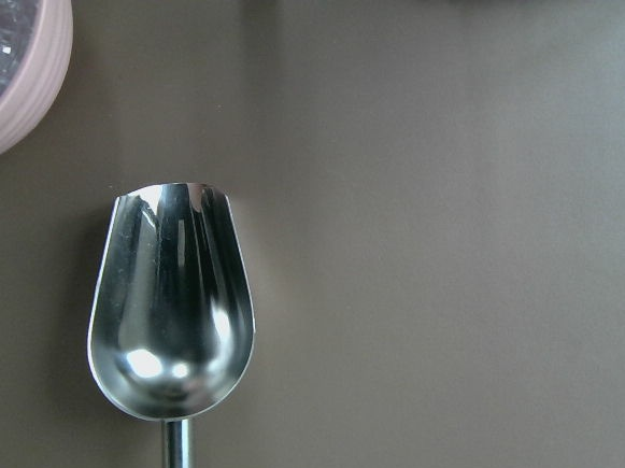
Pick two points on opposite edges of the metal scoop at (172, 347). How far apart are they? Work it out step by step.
Actual size ≈ 9.6 cm
Edge pixels: (90, 333), (248, 361)
Size in the image = sqrt((248 - 90)^2 + (361 - 333)^2) = 160 px
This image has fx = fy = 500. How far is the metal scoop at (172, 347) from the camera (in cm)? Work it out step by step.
Distance from the camera = focal length * actual size / size in the image = 500 * 9.6 / 160 = 30.0 cm
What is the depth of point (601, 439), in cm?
36.3
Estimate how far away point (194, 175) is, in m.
0.339
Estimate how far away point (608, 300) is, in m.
0.362
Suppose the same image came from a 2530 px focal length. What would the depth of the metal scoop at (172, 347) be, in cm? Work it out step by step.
Distance from the camera = focal length * actual size / size in the image = 2530 * 9.6 / 160 = 151.8 cm
